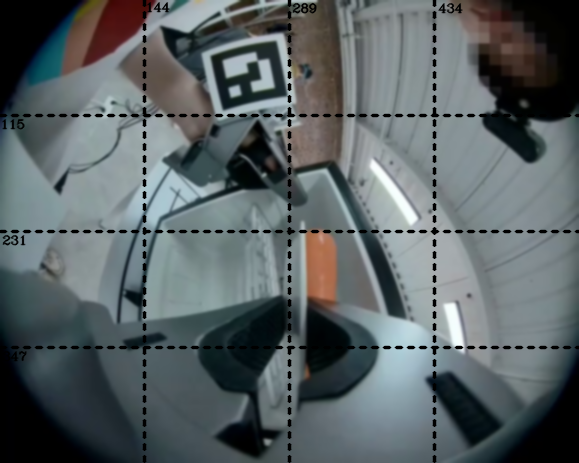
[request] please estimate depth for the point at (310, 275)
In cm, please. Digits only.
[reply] 12.1
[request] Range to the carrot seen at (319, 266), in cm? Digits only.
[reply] 12.4
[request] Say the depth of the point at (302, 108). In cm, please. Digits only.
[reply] 196.1
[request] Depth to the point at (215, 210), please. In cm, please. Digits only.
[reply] 27.0
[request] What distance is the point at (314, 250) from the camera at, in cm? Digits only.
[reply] 12.8
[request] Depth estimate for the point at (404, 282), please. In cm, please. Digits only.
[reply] 210.3
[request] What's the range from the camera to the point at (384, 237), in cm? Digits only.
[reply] 264.3
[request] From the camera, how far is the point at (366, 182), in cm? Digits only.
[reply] 277.2
